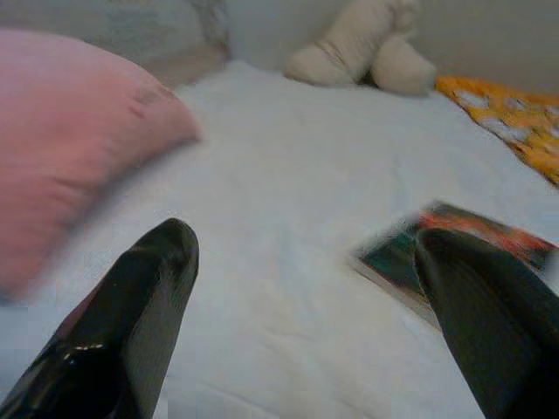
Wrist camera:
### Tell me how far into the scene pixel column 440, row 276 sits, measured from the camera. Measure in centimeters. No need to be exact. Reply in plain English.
The distance from the camera to pixel column 440, row 276 is 9 cm.

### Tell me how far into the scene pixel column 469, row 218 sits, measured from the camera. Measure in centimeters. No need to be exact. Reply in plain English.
The distance from the camera to pixel column 469, row 218 is 43 cm.

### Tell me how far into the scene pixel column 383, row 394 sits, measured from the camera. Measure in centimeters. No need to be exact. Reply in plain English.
The distance from the camera to pixel column 383, row 394 is 26 cm.

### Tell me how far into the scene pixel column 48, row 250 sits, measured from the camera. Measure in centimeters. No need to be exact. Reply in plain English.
The distance from the camera to pixel column 48, row 250 is 30 cm.

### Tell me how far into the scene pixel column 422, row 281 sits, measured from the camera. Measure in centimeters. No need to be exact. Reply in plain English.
The distance from the camera to pixel column 422, row 281 is 10 cm.

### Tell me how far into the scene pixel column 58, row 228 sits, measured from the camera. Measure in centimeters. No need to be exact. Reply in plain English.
The distance from the camera to pixel column 58, row 228 is 31 cm.

